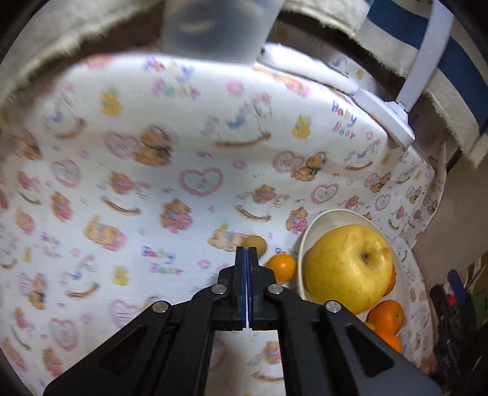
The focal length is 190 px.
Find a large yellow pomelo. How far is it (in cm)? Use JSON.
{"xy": [349, 264], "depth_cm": 12.0}
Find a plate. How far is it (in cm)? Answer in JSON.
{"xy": [332, 219], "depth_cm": 21.9}
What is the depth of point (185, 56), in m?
0.085
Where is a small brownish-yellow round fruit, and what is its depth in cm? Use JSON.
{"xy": [253, 241], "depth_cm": 16.9}
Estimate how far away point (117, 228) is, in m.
0.150
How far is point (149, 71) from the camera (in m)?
0.076
